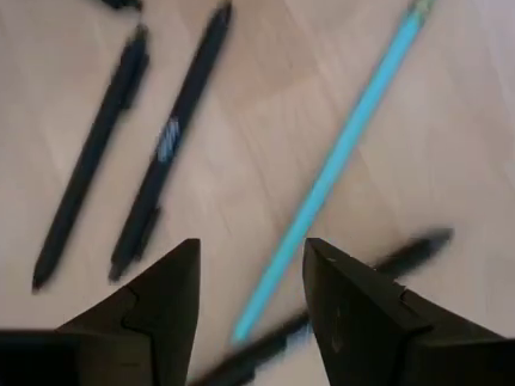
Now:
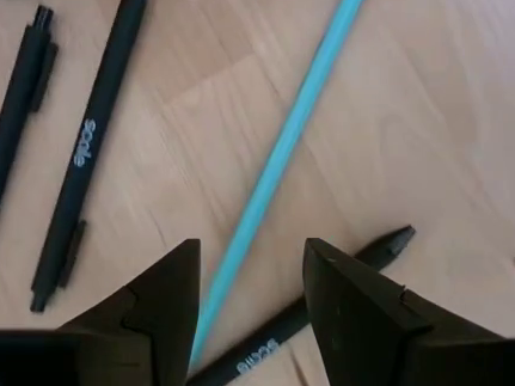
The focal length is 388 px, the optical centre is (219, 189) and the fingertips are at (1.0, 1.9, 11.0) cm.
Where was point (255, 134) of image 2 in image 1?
[314, 143]
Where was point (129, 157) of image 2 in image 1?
[203, 156]
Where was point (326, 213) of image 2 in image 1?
[375, 212]
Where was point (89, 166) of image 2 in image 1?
[168, 163]
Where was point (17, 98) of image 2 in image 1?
[111, 101]
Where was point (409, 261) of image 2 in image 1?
[449, 259]
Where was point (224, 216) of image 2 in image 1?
[282, 211]
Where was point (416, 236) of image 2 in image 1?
[456, 237]
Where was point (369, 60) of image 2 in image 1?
[421, 83]
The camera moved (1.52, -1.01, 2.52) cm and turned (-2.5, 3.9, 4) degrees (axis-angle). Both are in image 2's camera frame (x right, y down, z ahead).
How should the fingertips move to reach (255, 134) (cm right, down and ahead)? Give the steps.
Same point in image 1: (314, 143)
Lens distortion: small
Without the rotation = (314, 143) rotated by (2.5, -3.9, -4) degrees = (283, 121)
Disparity in x = 283 − 255 = 28 px
Pixels from centre = 283 − 219 = 64 px
Depth = (focal length × move right − pixels from centre × move ahead) ÷ disparity = (388 × 1.52 − 64 × 2.52) ÷ 28 = (589.76 − 161.28) ÷ 28 = 428.48 ÷ 28 = 15.3 cm
Right of the camera = (x − centre x) × depth ÷ focal length = (255 − 219) × 15.3 ÷ 388 = 1.4 cm
Down from the camera = (y − centre y) × depth ÷ focal length = (134 − 189) × 15.3 ÷ 388 = -2.2 cm
Offset = (right, down, depth) − fingertips = (1.4, -2.2, 15.3) − (1.0, 1.9, 11.0) = (0.4, -4.1, 4.3) cm
If I closed now, would that point be between the fingertips? no
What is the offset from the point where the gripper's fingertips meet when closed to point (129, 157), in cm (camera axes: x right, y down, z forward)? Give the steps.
Same point in image 1: (203, 156)
Lens distortion: small
Without the rotation = (203, 156) rotated by (2.5, -3.9, -4) degrees = (173, 141)
Disparity in x = 173 − 129 = 44 px
Pixels from centre = 173 − 219 = -46 px
Depth = (focal length × move right − pixels from centre × move ahead) ÷ disparity = (388 × 1.52 − (-46) × 2.52) ÷ 44 = (589.76 − (-115.92)) ÷ 44 = 705.68 ÷ 44 = 16.0 cm
Right of the camera = (x − centre x) × depth ÷ focal length = (129 − 219) × 16.0 ÷ 388 = -3.7 cm
Down from the camera = (y − centre y) × depth ÷ focal length = (157 − 189) × 16.0 ÷ 388 = -1.3 cm
Offset = (right, down, depth) − fingertips = (-3.7, -1.3, 16.0) − (1.0, 1.9, 11.0) = (-4.7, -3.2, 5.0) cm
If I closed now, would that point be between the fingertips? no
